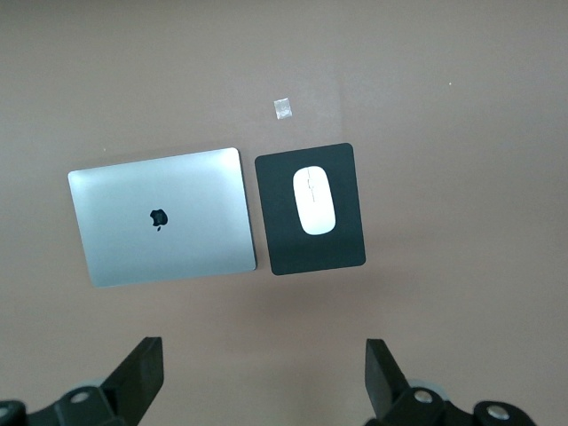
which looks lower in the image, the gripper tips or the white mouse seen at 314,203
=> the gripper tips
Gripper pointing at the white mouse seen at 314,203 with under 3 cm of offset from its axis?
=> no
